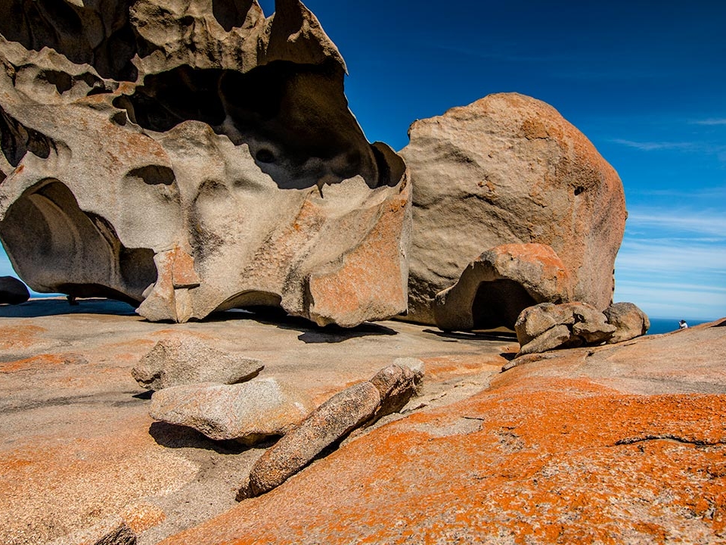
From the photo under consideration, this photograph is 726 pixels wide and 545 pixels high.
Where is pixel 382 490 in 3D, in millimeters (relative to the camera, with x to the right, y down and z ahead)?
(77, 857, 2004)

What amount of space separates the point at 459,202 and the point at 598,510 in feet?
25.2

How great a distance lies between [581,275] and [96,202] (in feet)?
25.2

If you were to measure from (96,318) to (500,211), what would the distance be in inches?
253

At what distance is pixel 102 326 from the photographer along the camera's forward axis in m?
6.32

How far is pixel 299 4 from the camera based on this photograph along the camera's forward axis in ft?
21.9

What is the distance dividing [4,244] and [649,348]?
9143mm

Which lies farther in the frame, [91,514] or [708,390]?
[708,390]

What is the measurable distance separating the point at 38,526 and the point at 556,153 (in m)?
8.74

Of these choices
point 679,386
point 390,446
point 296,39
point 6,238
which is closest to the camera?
point 390,446

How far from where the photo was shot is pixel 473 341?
7471 mm

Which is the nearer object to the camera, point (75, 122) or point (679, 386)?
point (679, 386)

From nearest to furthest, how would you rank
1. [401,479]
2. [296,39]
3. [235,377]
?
[401,479]
[235,377]
[296,39]

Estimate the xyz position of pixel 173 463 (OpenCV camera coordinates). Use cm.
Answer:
(-104, 105, 285)

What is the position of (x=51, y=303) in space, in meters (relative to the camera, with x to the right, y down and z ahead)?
(-5.38, 0.53, 9.04)

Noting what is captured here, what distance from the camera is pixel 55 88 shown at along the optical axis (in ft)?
25.0

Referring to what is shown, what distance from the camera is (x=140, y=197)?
7.52m

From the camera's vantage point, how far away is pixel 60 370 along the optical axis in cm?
452

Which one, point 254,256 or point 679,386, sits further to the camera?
point 254,256

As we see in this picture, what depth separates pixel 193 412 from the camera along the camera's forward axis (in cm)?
304

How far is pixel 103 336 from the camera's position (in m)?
5.78

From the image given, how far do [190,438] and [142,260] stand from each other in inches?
211

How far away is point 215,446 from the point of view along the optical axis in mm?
3138
